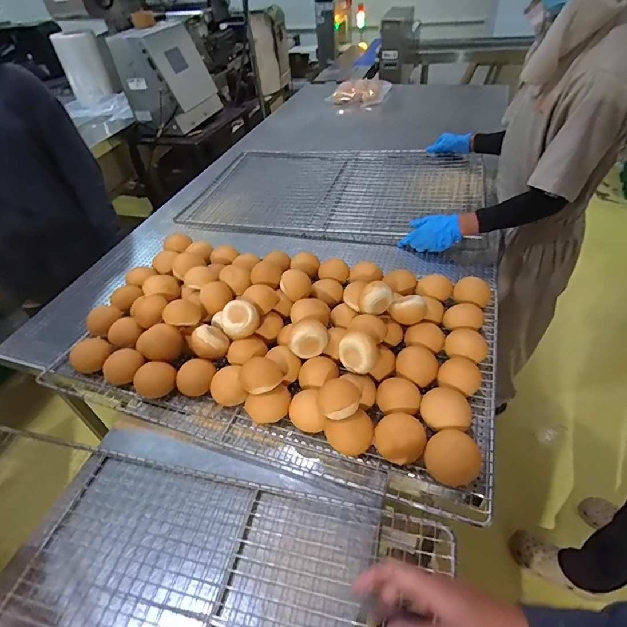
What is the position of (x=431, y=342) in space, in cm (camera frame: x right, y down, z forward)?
(22.8, 5.6, 78.6)

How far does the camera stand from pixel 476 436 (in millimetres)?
679

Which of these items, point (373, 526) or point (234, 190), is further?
point (234, 190)

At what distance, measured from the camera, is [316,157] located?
1.555 m

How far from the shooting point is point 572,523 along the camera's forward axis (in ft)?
4.253

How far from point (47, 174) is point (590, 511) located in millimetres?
1912

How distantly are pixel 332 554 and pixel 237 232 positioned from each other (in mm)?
909

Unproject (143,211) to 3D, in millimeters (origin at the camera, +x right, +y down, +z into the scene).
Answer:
(-1129, -676, 2695)

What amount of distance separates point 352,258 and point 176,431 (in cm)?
63.1

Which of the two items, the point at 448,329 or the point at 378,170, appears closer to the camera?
the point at 448,329

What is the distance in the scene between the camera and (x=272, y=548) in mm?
578

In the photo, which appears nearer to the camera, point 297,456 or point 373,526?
point 373,526

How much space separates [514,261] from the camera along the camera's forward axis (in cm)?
114.0

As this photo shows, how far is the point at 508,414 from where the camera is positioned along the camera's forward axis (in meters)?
1.576

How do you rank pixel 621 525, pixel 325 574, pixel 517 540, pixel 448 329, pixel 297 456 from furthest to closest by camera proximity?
pixel 517 540 → pixel 621 525 → pixel 448 329 → pixel 297 456 → pixel 325 574

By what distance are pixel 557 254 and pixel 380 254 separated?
0.479 m

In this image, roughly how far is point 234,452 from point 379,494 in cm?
24.9

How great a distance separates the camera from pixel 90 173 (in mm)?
1240

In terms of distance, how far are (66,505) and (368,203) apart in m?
1.044

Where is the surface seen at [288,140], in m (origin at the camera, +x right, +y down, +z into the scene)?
(-0.126, -0.873, 2.043)

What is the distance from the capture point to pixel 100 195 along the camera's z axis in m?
1.275

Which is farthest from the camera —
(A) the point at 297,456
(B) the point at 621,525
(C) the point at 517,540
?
(C) the point at 517,540

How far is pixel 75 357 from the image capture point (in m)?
0.825
